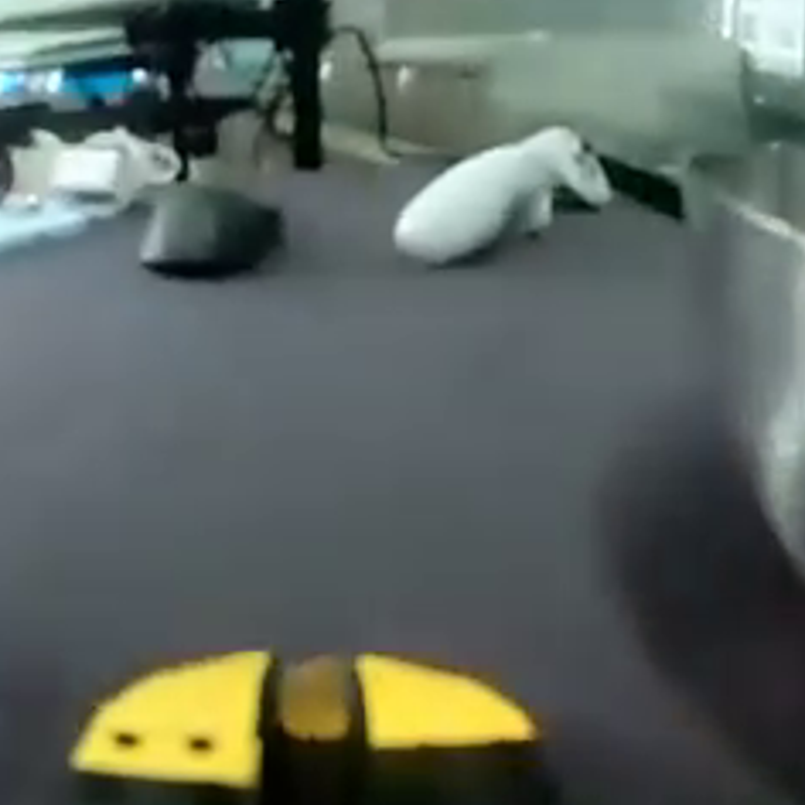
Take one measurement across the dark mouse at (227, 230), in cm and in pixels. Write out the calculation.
Actual size ≈ 7.2 cm
Endpoints: (144, 230), (281, 230)
Size in the image = 281 - 144 = 137 px
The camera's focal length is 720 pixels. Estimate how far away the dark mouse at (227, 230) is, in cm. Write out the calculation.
Distance from the camera = focal length × actual size / size in the image = 720 × 7.2 / 137 = 37.8 cm
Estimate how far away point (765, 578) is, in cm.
14.1
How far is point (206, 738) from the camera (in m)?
0.081
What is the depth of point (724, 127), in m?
0.577
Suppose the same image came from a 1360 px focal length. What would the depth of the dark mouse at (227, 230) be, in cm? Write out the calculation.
Distance from the camera = focal length × actual size / size in the image = 1360 × 7.2 / 137 = 71.5 cm
